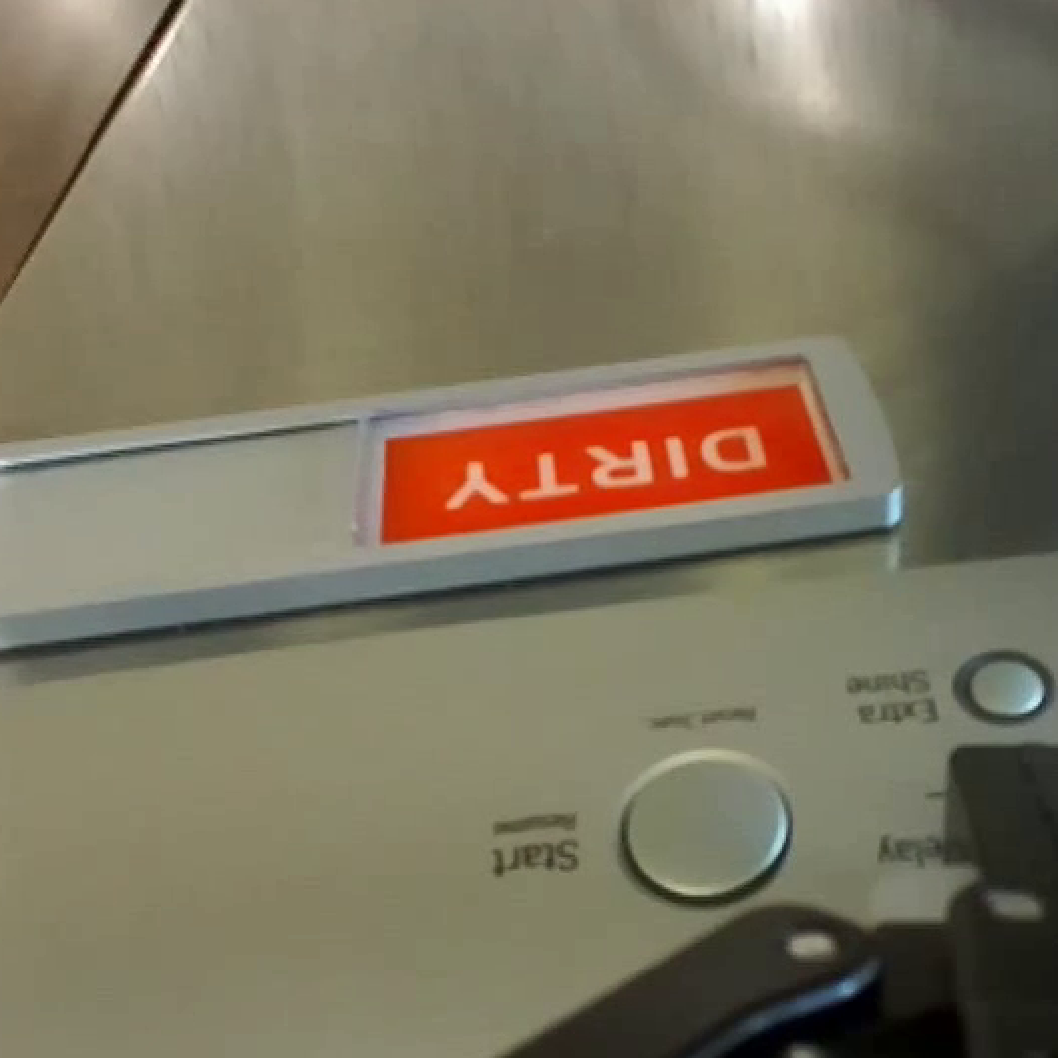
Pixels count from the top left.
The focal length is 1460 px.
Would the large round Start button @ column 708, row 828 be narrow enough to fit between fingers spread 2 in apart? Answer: Yes.
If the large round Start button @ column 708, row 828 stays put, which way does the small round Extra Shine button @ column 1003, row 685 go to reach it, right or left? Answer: Left.
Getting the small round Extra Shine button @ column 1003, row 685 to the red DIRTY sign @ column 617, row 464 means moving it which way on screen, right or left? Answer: Left.
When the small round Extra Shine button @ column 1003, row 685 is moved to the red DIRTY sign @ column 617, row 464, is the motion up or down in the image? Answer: Up.
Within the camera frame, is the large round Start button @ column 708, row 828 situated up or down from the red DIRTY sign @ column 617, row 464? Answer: Down.
